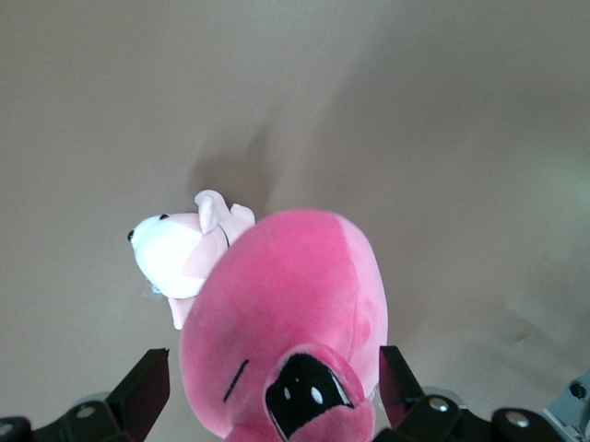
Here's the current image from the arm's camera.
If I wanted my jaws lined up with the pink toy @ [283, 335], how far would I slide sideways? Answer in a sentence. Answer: For the fingers to line up with the pink toy @ [283, 335], the hand should shift 0.4cm right.
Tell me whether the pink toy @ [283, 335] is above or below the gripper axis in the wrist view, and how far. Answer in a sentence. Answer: The tool-frame vertical offset from the gripper line to the pink toy @ [283, 335] comes out to 0.5cm up.
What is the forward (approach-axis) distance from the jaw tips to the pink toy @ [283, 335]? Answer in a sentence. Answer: Ignoring sideways offset, the pink toy @ [283, 335] is ahead of the fingertips along the tool axis by 0.7cm.
